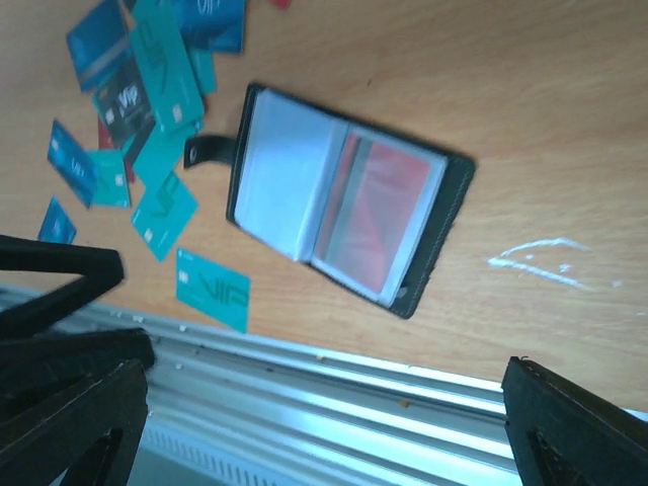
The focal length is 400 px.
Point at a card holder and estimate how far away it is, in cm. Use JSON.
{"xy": [347, 194], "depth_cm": 24.1}
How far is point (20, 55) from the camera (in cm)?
40.5
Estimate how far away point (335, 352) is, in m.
0.29
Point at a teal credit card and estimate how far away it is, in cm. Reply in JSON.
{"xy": [210, 288], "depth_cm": 34.1}
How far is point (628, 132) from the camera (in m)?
0.17
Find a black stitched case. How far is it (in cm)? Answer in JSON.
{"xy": [200, 149], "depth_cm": 26.8}
